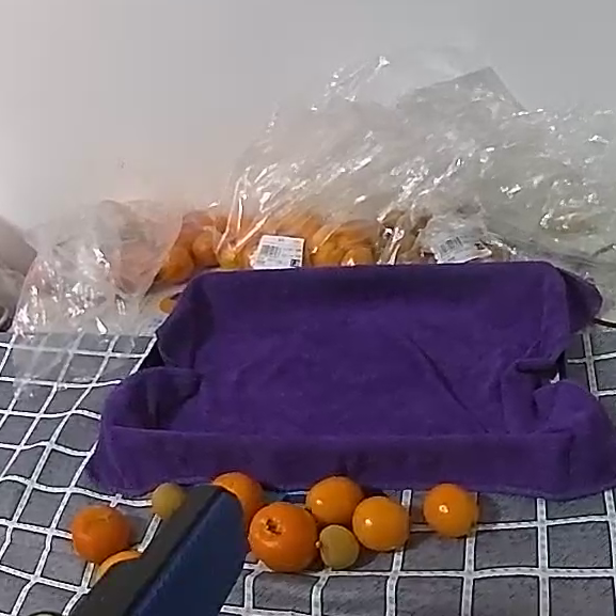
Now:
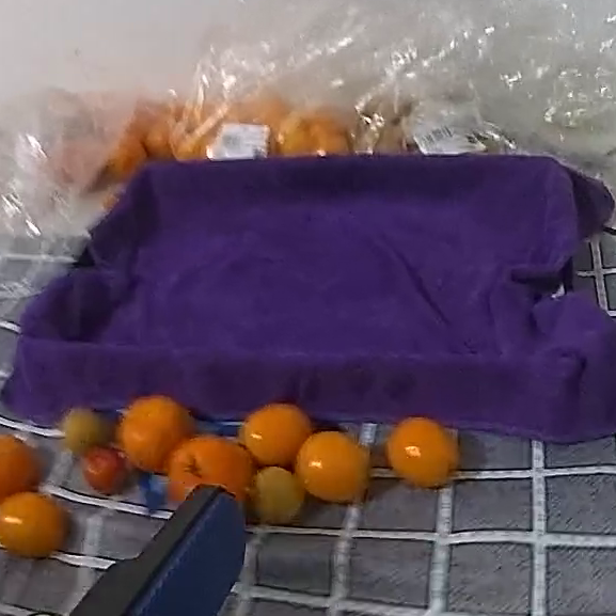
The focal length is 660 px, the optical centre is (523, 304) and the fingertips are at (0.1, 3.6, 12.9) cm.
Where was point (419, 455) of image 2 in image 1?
[448, 512]
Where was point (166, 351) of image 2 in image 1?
[233, 437]
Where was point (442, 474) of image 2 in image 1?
[466, 527]
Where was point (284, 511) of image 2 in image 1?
[345, 559]
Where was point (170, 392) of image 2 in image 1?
[243, 469]
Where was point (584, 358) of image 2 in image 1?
[574, 434]
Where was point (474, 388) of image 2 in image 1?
[489, 459]
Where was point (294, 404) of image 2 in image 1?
[346, 476]
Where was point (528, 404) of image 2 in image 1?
[532, 470]
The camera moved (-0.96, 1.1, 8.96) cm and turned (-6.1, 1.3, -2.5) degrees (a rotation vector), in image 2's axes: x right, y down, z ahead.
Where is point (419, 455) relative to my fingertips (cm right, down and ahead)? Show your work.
In image 1: (448, 512)
Lens distortion: too large to triangulate
Estimated depth ≈ 29.1 cm
Right of the camera ≈ -4.7 cm
Down from the camera ≈ 6.8 cm
From the fingertips = (right, down, depth) − fingertips = (-4.7, 6.8, 29.1) − (0.1, 3.6, 12.9) = (-4.8, 3.2, 16.2) cm
If I closed now, would that point be between the fingertips? no
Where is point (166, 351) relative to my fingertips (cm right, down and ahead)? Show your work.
In image 1: (233, 437)
Lens distortion: too large to triangulate
Estimated depth ≈ 30.7 cm
Right of the camera ≈ -18.6 cm
Down from the camera ≈ 2.5 cm
From the fingertips = (right, down, depth) − fingertips = (-18.6, 2.5, 30.7) − (0.1, 3.6, 12.9) = (-18.7, -1.1, 17.8) cm
If I closed now, would that point be between the fingertips? no
